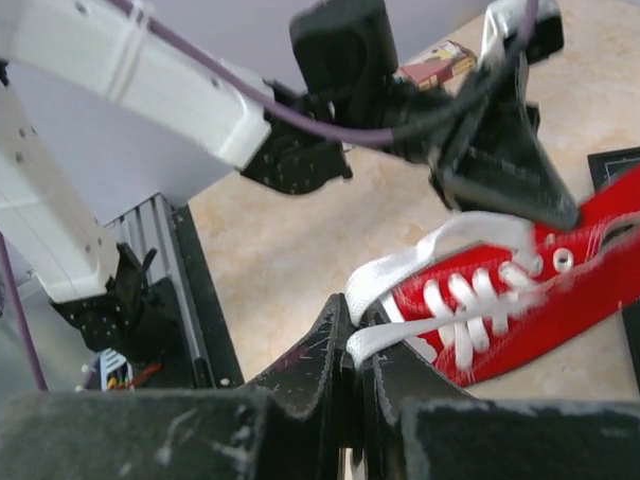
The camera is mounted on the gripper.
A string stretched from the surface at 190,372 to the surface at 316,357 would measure 472mm.
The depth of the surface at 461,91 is 292mm.
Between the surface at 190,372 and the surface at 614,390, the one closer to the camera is the surface at 614,390.
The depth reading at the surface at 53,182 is 404mm.
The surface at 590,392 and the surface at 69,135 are 733mm apart.
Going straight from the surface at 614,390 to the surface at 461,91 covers 262mm.
